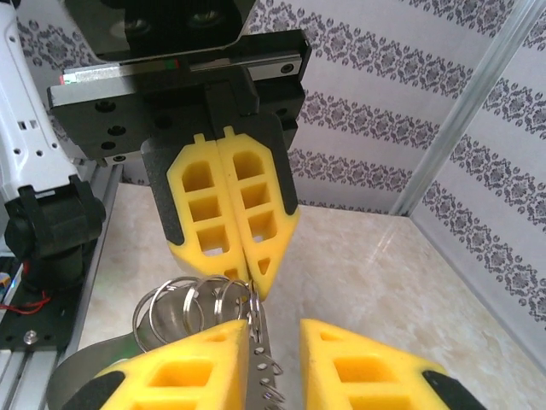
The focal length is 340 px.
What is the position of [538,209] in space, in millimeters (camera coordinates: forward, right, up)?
(633, 507, -2)

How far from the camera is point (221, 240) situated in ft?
0.422

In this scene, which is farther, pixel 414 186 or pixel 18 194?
pixel 414 186

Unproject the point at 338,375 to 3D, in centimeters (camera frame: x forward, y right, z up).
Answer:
(6.5, 1.3, -3.3)

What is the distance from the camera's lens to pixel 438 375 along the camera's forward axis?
0.062 meters

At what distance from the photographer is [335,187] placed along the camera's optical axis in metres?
0.861

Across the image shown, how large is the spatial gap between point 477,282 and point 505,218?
0.496 ft

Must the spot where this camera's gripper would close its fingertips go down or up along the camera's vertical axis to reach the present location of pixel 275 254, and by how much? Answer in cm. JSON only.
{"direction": "up", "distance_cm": 1.8}

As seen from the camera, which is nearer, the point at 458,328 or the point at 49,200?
the point at 49,200

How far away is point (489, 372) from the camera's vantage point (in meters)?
0.523

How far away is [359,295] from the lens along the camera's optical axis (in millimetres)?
582

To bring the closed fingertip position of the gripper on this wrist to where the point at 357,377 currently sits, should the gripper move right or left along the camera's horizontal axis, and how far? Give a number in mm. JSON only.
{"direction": "right", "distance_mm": 18}

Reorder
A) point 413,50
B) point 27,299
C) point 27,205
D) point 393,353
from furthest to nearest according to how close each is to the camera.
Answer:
1. point 413,50
2. point 27,299
3. point 27,205
4. point 393,353

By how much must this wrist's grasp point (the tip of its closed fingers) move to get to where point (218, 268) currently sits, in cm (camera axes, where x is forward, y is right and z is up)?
(2.8, -2.0, 1.4)

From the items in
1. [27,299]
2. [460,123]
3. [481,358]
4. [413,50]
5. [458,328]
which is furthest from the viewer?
[460,123]

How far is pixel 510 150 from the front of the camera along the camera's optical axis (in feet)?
2.279

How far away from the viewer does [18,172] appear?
0.329 m

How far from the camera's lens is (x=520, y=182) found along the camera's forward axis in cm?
66.8

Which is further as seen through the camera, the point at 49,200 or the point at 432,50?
the point at 432,50

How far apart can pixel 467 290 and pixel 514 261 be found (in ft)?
0.346

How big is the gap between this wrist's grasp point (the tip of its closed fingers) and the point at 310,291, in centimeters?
47.7

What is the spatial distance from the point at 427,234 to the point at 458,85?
360 mm

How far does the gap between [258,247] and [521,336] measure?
0.727 m

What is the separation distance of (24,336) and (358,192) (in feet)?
2.454

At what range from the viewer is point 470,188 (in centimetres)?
77.4

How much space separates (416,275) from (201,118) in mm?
662

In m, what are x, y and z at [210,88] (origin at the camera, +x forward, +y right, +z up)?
(0.124, -0.023, 0.044)
